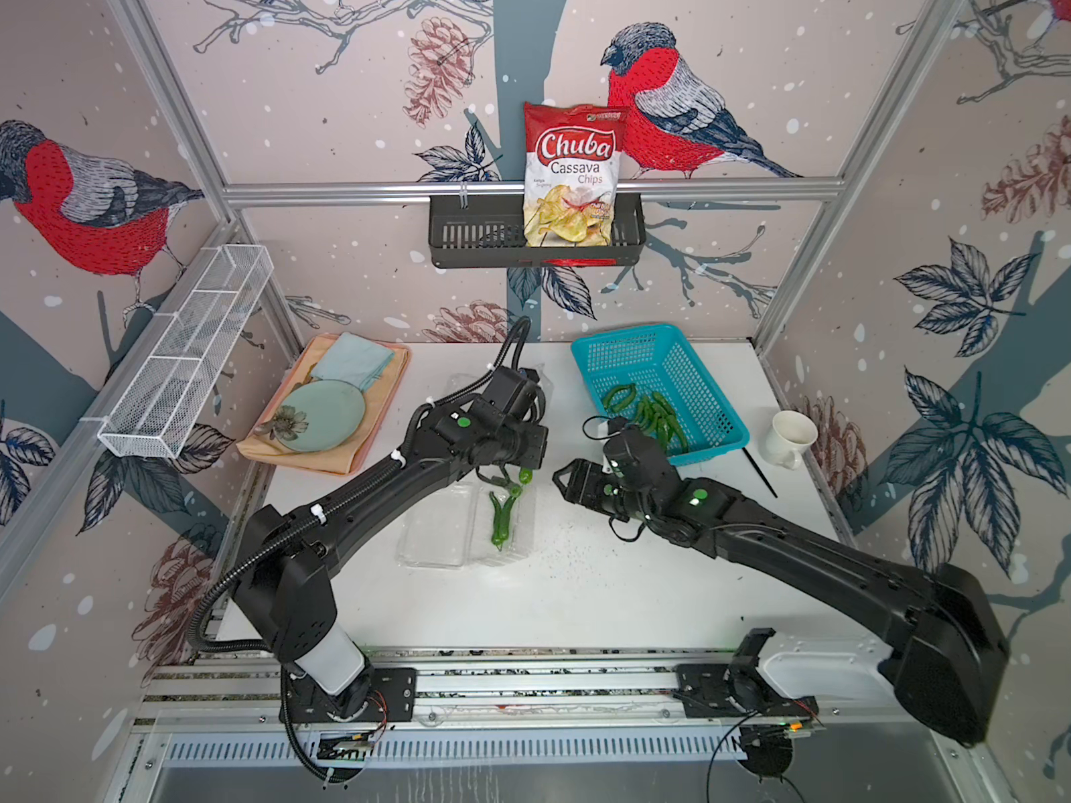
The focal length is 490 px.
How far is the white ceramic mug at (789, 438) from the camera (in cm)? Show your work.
True size ≈ 11.1 cm
Endpoints: (777, 462), (801, 413)
Size in pixels = √((801 - 777)² + (462 - 413)²) = 55 px
Distance = focal length × true size / size in pixels = 490 × 11.1 / 55 = 98.9 cm
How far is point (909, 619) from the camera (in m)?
0.415
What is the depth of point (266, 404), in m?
1.103
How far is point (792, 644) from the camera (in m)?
0.608
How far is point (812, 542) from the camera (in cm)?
49.2
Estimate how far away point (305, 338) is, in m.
1.239
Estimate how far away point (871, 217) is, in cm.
89.8
